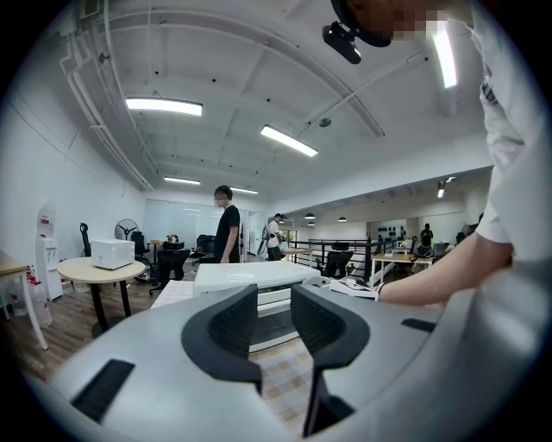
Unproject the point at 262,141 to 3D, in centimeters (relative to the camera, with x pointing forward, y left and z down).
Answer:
(323.2, 34.2, -223.5)

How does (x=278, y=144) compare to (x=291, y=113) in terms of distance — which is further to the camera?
(x=278, y=144)

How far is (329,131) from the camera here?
8.357 feet

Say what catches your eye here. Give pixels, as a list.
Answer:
- person (228, 227)

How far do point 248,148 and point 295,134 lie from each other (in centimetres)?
143.9

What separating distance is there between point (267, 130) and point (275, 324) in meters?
2.366

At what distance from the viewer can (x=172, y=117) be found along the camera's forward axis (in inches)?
82.50

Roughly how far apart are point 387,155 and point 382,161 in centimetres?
16.3

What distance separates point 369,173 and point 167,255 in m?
4.224

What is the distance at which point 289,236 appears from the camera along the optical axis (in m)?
5.760

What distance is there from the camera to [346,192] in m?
3.033

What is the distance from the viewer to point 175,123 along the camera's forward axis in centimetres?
227.7

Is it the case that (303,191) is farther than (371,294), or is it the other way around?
(303,191)

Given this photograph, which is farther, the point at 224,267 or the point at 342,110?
the point at 342,110

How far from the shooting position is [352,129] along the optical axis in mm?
2323

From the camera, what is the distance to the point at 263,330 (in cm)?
38.2

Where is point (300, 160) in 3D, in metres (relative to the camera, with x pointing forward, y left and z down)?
(3.962, -0.827, -2.031)

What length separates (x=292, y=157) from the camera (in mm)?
3852
